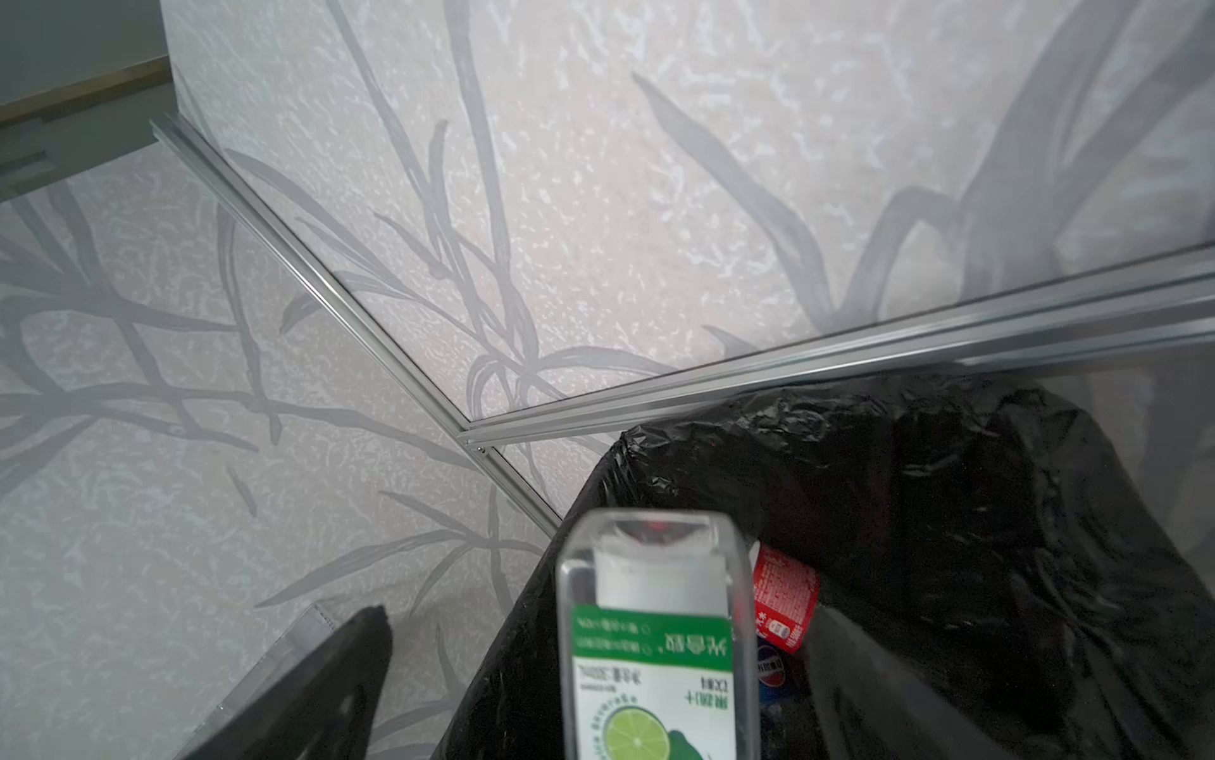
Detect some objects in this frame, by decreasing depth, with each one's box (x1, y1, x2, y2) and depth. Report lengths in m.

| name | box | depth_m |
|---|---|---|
| blue can | [757, 638, 801, 705] | 0.334 |
| black trash bag | [433, 376, 1215, 759] | 0.228 |

